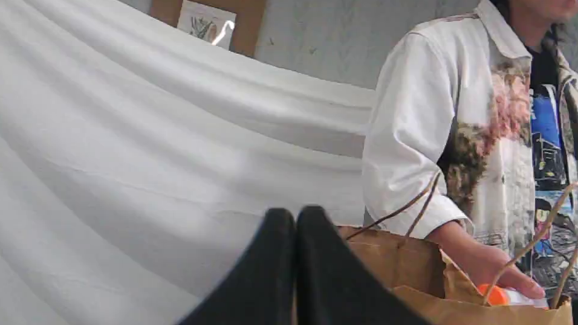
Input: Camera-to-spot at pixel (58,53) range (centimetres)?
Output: 116.8 centimetres
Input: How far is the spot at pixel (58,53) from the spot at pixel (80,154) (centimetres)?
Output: 22.4 centimetres
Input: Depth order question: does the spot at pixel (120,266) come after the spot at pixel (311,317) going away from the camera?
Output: yes
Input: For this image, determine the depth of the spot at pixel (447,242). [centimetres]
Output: 75.1 centimetres
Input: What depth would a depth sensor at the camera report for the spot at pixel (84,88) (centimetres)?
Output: 118.2 centimetres
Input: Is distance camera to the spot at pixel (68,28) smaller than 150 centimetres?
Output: yes
